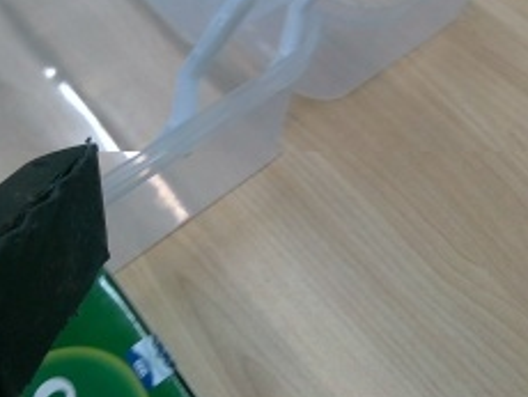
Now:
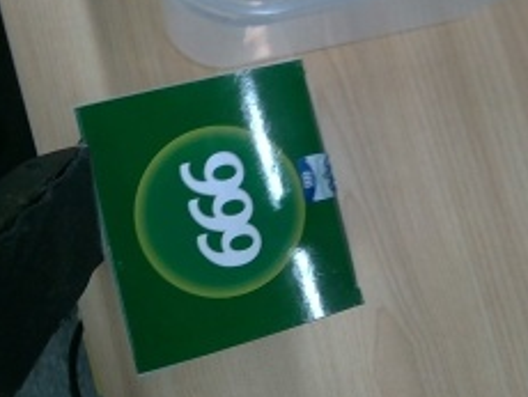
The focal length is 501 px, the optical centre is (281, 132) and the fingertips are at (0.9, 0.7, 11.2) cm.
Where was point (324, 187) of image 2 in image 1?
[161, 367]
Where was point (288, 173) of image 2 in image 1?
[119, 370]
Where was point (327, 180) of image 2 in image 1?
[162, 359]
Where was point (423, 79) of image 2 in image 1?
[270, 220]
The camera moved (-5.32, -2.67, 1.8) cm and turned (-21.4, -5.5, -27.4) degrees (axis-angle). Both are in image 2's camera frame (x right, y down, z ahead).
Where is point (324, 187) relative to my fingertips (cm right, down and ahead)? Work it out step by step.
Same point in image 1: (161, 367)
Lens distortion: small
With the camera's turn undone = (161, 367) rotated by (21.4, 5.5, 27.4) degrees = (173, 107)
Disparity in x = 173 - 324 = -151 px
Pixels from centre = 173 - 281 = -108 px
Depth = (focal length * move right - pixels from centre * move ahead) / disparity = (501 * (-5.32) - (-108) * 1.8) / (-151) = (-2665.32 - (-194.4)) / (-151) = -2470.92 / (-151) = 16.4 cm
Right of the camera = (x - centre x) * depth / focal length = (324 - 281) * 16.4 / 501 = 1.4 cm
Down from the camera = (y - centre y) * depth / focal length = (187 - 132) * 16.4 / 501 = 1.8 cm
From the fingertips = (right, down, depth) - fingertips = (1.4, 1.8, 16.4) - (0.9, 0.7, 11.2) = (0.5, 1.1, 5.2) cm
Between the fingers? no
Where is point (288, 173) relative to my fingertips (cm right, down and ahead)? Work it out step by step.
Same point in image 1: (119, 370)
Lens distortion: small
With the camera's turn undone = (119, 370) rotated by (21.4, 5.5, 27.4) degrees = (139, 92)
Disparity in x = 139 - 288 = -149 px
Pixels from centre = 139 - 281 = -142 px
Depth = (focal length * move right - pixels from centre * move ahead) / disparity = (501 * (-5.32) - (-142) * 1.8) / (-149) = (-2665.32 - (-255.6)) / (-149) = -2409.72 / (-149) = 16.2 cm
Right of the camera = (x - centre x) * depth / focal length = (288 - 281) * 16.2 / 501 = 0.2 cm
Down from the camera = (y - centre y) * depth / focal length = (173 - 132) * 16.2 / 501 = 1.3 cm
From the fingertips = (right, down, depth) - fingertips = (0.2, 1.3, 16.2) - (0.9, 0.7, 11.2) = (-0.7, 0.6, 5.0) cm
Between the fingers? no
